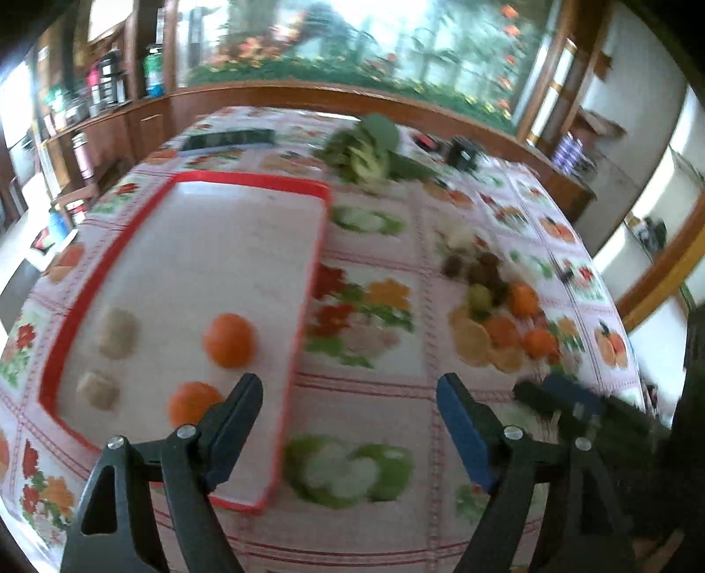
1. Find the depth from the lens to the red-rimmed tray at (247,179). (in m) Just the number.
0.269
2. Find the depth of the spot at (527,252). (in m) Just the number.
0.328
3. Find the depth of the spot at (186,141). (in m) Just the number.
0.346
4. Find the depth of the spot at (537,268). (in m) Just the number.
0.311
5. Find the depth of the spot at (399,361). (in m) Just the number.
0.200
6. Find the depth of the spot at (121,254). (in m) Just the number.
0.195
